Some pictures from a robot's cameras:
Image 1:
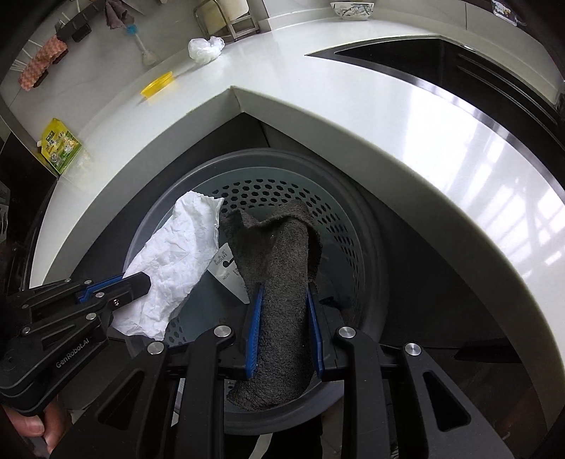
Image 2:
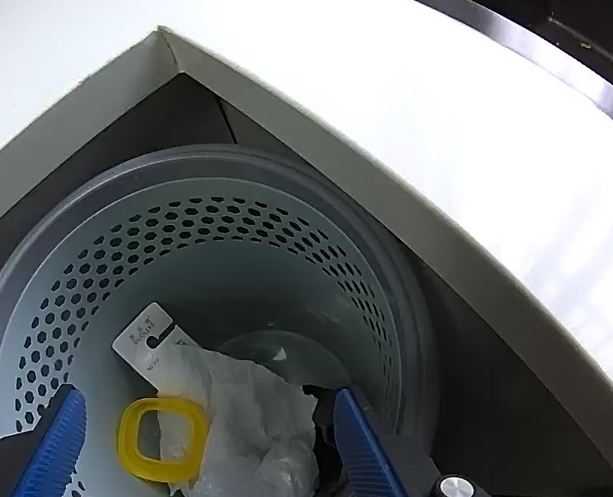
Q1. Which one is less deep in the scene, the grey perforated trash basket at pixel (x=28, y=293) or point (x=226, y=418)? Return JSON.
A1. {"estimate": "grey perforated trash basket at pixel (x=28, y=293)"}

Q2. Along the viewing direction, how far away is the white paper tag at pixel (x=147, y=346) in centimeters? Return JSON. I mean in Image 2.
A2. {"estimate_cm": 36.0}

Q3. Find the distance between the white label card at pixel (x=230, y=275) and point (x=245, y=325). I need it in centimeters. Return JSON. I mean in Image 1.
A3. {"estimate_cm": 25.2}

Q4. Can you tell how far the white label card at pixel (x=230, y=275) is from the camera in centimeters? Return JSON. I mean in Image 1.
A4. {"estimate_cm": 32.4}

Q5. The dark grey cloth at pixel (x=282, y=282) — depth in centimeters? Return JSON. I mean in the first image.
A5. {"estimate_cm": 10.7}

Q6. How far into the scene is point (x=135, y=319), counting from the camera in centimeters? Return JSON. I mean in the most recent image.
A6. {"estimate_cm": 35.6}

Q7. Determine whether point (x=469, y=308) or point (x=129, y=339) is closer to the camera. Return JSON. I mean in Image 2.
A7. {"estimate": "point (x=469, y=308)"}

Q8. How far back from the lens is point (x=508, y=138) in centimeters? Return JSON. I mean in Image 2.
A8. {"estimate_cm": 15.7}

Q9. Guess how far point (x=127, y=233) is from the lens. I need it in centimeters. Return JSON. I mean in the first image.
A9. {"estimate_cm": 22.5}

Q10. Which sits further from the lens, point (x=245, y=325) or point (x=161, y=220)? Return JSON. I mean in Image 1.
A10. {"estimate": "point (x=161, y=220)"}

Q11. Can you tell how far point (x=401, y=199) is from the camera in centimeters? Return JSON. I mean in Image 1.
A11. {"estimate_cm": 10.2}

